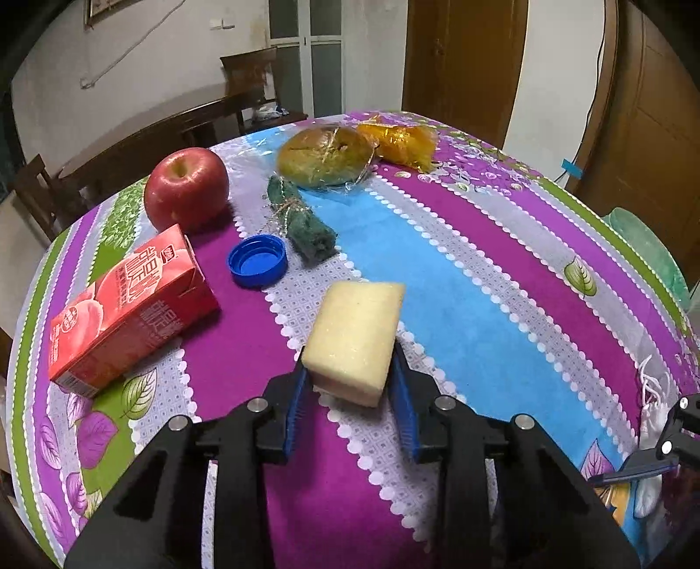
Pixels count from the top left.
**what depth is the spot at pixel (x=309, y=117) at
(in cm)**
Somewhere near 202.6 cm.

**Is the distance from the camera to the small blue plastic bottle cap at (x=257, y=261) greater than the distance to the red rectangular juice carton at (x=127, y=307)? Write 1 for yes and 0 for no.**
1

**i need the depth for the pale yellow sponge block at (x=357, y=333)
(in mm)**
The pale yellow sponge block at (x=357, y=333) sits about 99 mm away.

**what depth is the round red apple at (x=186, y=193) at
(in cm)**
About 16.6 cm.

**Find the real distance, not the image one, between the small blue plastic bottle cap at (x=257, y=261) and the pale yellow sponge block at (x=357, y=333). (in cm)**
roughly 10.7 cm

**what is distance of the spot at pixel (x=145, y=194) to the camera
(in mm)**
Roughly 160 mm from the viewpoint.

